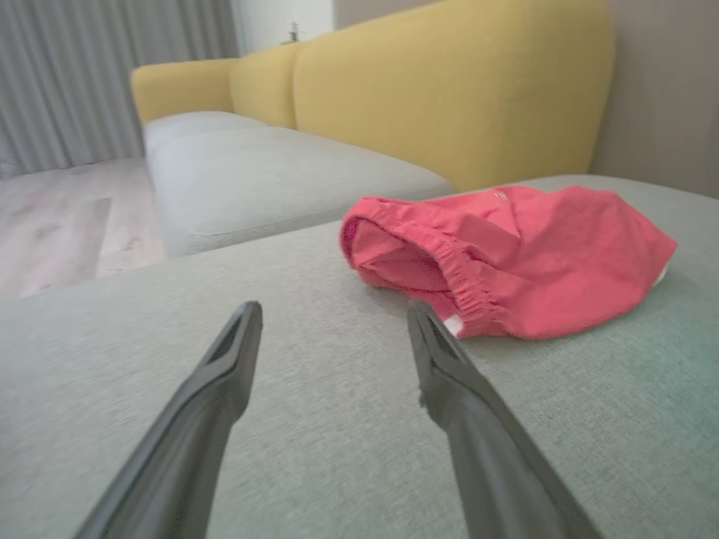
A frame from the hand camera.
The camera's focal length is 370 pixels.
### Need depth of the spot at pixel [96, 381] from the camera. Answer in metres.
Somewhere near 0.213 m.

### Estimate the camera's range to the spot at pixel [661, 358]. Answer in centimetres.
About 23.3 cm from the camera.

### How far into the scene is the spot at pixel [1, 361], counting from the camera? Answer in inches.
Estimated at 9.2 in.

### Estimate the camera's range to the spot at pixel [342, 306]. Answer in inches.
About 10.8 in from the camera.

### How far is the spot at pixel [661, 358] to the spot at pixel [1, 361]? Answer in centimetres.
Close to 44.5 cm.

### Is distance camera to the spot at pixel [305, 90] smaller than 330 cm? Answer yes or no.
yes

